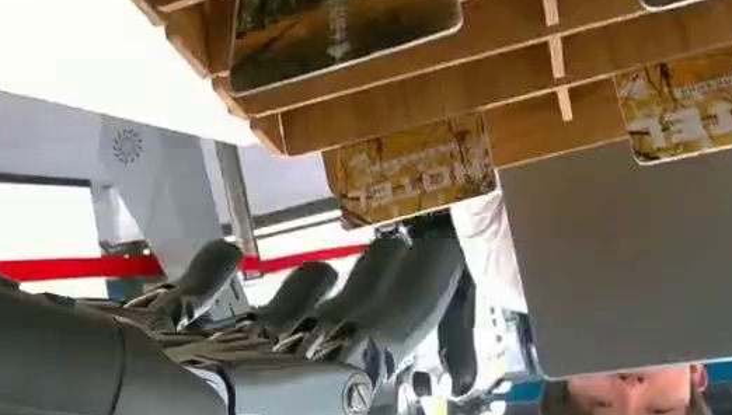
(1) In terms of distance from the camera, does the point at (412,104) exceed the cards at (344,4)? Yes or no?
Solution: Yes
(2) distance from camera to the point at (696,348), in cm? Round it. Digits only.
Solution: 31
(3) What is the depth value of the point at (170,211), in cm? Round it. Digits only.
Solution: 146
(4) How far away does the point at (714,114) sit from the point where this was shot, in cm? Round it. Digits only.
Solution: 18
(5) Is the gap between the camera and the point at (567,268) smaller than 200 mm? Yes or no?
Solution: No
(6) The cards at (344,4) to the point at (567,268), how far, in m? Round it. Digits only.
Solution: 0.24
